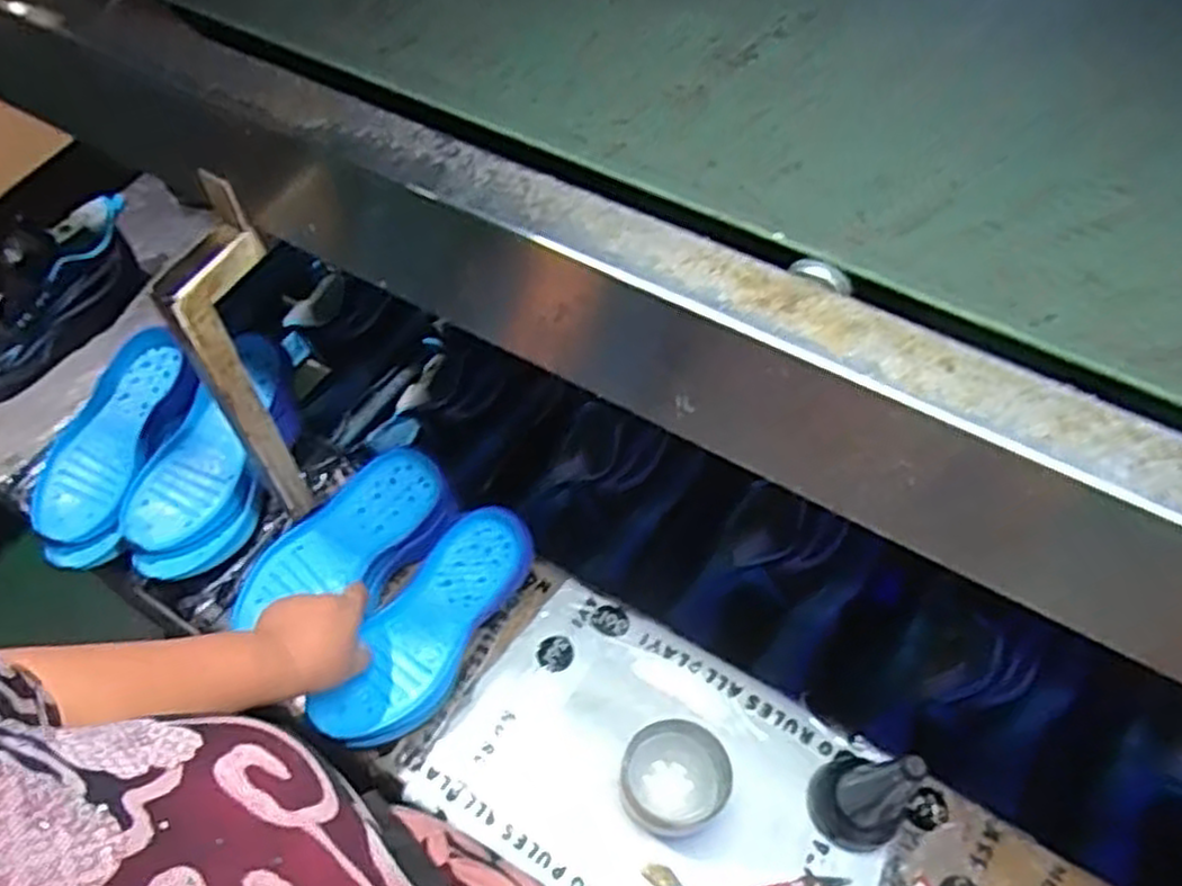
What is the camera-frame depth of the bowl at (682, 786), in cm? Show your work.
Edges: (675, 718), (675, 839)
True span parallel to the image plane: about 9.6 cm
Span in the image = 839 - 718 = 121 px
Focal length: about 830 px
Depth = focal length * true span / span in the image = 830 * 9.6 / 121 = 65.9 cm
